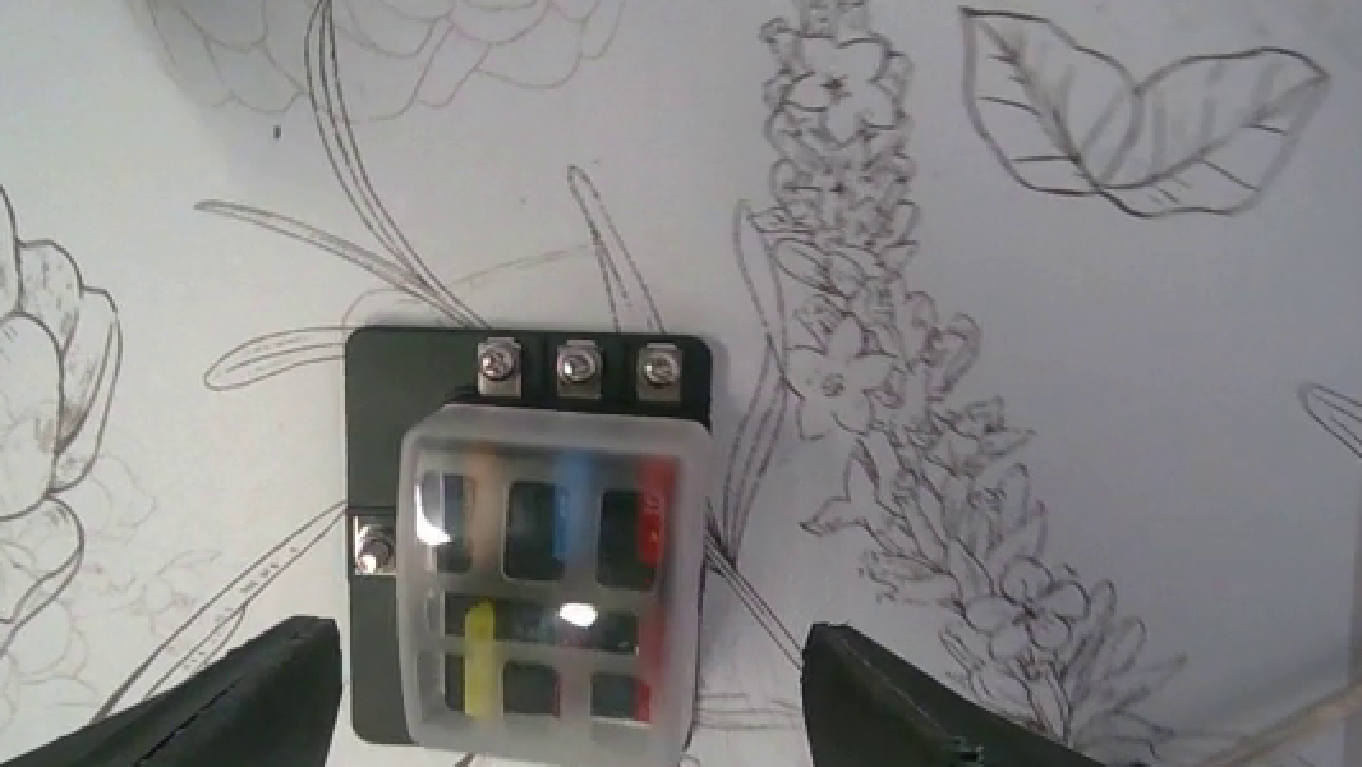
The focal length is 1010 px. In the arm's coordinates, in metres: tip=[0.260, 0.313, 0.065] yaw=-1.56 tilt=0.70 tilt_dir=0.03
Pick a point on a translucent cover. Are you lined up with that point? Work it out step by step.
Translucent cover: at (545, 522)
Spot straight below the gripper: (557, 601)
Gap right in the image ≈ -0.002 m
Gap up in the image ≈ 0.014 m
Image right, in the arm's axes = (cos(yaw), sin(yaw)) = (cos(-1.56), sin(-1.56)) = (0.011, -1.000)
Image up, in the arm's axes = (-sin(yaw), cos(yaw)) = (1.000, 0.011)
Move = gap right × image right + gap up × image up = -0.002 × (0.011, -1.000) + 0.014 × (1.000, 0.011) = (0.014, 0.002) m
New position = tip + move = (0.260, 0.313) + (0.014, 0.002) = (0.274, 0.315) m
Length of the move = √(0.014² + 0.002²) = 0.014 m
Lined up (within 0.02 m)? 0.014 < 0.02, so yes
